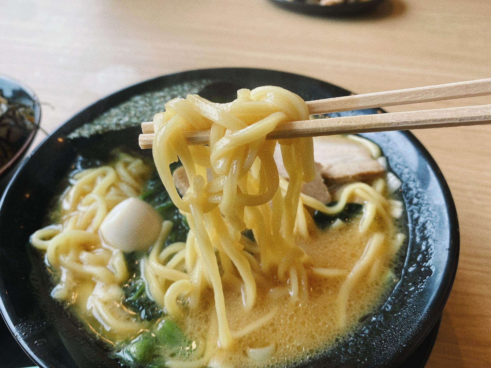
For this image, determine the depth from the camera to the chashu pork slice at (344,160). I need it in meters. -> approx. 0.265 m
